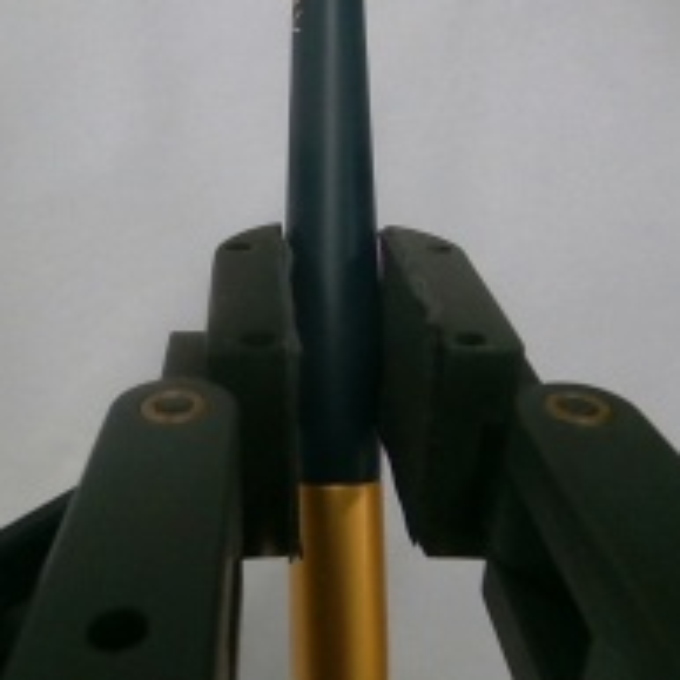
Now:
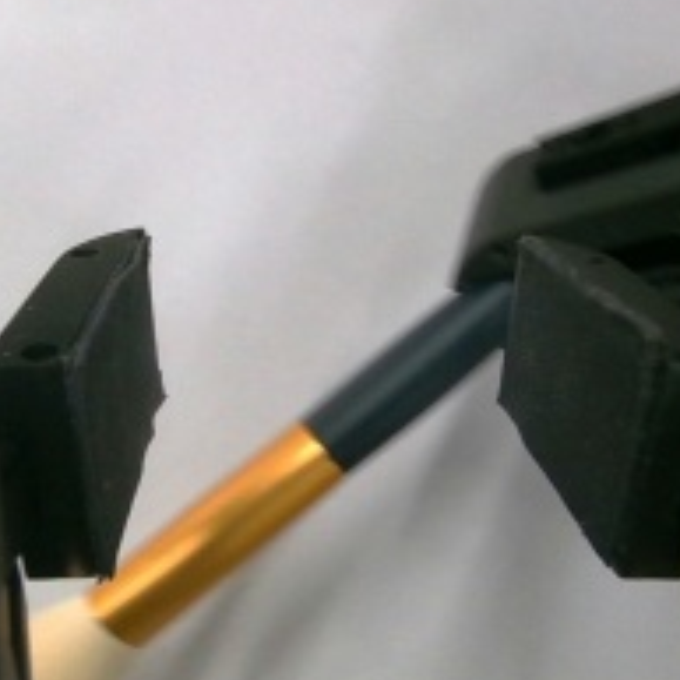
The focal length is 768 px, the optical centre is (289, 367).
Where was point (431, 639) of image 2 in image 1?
hidden
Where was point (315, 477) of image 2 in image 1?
moved
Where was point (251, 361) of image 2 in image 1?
[437, 117]
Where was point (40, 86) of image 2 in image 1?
out of view
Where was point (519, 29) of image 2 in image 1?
out of view
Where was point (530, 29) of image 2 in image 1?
out of view
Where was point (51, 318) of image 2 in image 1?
on the gripper
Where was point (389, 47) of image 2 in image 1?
out of view
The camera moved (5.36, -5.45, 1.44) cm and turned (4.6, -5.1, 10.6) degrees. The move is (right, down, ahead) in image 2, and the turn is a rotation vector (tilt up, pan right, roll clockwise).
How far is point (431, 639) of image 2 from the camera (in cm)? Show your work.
Same point in image 1: hidden, so can't triangulate
Depth ≈ 16.7 cm
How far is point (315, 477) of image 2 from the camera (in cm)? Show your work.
Same point in image 1: it moved, so can't triangulate
Depth ≈ 12.3 cm
